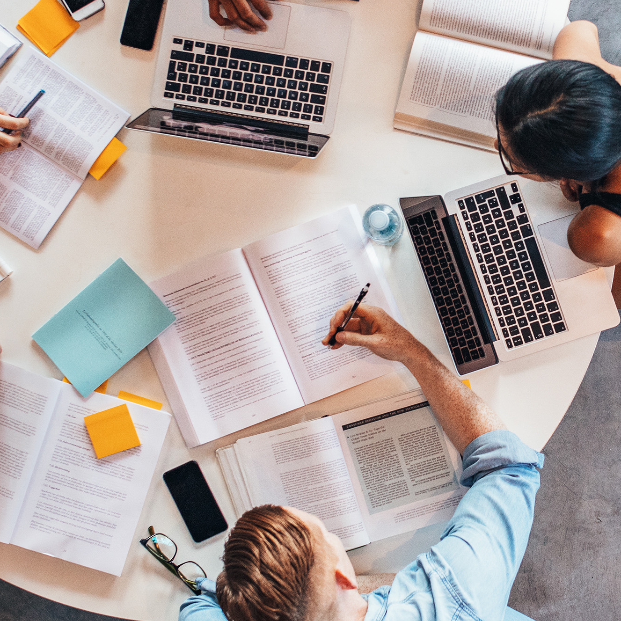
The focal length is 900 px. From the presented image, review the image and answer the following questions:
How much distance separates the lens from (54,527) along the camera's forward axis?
1.81m

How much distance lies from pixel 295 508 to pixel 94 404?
0.45 meters

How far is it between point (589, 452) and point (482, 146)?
1.29 metres

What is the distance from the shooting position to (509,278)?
6.11 feet

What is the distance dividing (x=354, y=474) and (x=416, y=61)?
2.80 ft

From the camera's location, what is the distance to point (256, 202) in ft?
6.12

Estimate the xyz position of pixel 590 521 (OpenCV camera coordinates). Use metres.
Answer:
(0.82, 0.61, 2.85)

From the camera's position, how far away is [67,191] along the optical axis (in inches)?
71.3

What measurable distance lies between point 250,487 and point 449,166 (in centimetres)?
77

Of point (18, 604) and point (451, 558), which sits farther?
point (18, 604)

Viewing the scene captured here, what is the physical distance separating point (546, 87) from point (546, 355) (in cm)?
57

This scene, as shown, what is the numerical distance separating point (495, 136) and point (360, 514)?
0.82 m

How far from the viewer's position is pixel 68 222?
183 cm

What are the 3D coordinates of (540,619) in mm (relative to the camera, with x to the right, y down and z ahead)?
(666, 900, 2847)

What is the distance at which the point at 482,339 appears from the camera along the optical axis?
1872 mm

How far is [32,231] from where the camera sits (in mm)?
1809

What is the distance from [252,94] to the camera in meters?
1.84

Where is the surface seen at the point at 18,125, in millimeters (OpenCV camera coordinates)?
(-595, -377, 1760)

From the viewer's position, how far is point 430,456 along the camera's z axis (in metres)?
1.89

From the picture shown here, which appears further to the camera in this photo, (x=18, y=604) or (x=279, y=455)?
(x=18, y=604)

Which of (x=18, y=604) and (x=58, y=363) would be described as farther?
(x=18, y=604)
